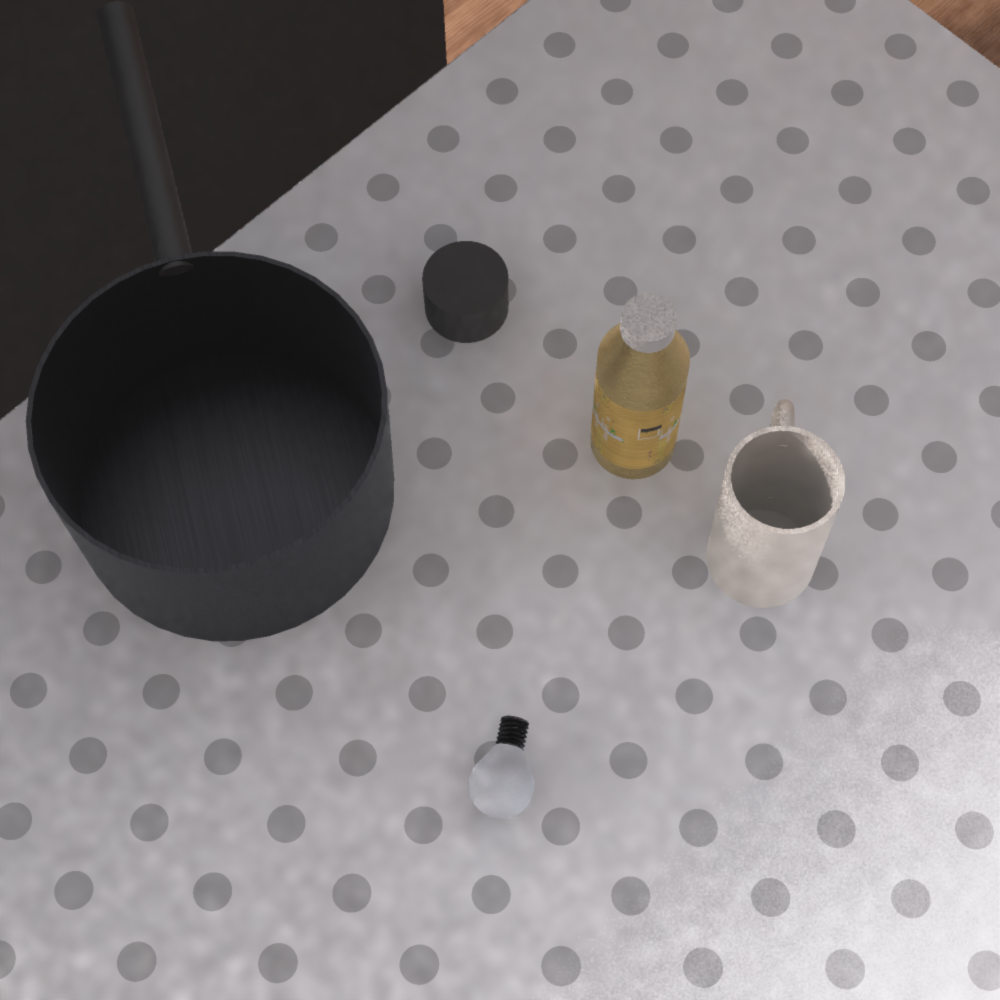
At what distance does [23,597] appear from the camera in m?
1.104

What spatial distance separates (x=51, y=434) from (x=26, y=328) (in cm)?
66.5

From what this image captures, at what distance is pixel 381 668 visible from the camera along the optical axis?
42.67 inches

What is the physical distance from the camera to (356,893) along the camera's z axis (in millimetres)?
1030

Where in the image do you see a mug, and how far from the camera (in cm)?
(778, 496), 109.8 cm

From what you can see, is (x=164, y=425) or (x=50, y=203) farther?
(x=50, y=203)

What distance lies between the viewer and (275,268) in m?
1.067

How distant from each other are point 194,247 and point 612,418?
0.851 m

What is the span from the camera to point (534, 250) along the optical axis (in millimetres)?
1200

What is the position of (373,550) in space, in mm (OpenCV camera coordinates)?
(-75, 30, 1100)

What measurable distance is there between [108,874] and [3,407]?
820 mm

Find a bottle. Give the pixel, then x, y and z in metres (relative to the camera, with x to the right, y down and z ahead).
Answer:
[639,389], at (0.078, -0.061, 1.031)

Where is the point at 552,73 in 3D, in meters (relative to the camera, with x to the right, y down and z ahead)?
(0.036, -0.289, 1.257)

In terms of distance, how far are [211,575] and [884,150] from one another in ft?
1.793

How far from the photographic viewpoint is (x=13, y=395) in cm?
175.6

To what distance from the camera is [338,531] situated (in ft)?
3.339

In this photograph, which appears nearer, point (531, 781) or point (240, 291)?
point (531, 781)

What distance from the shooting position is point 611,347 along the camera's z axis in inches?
40.57

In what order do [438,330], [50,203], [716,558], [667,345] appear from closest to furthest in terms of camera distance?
[667,345], [716,558], [438,330], [50,203]
